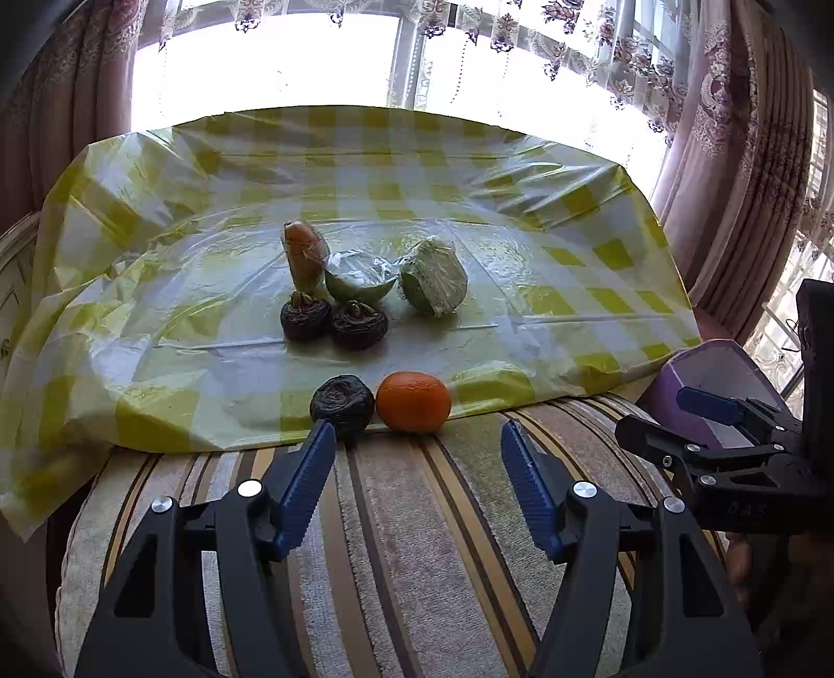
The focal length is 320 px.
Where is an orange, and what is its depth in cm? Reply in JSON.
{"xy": [412, 401], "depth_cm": 16.6}
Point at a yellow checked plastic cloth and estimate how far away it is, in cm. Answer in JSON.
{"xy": [151, 342], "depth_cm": 19.4}
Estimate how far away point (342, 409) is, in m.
0.16
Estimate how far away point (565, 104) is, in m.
0.65
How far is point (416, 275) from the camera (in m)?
0.23
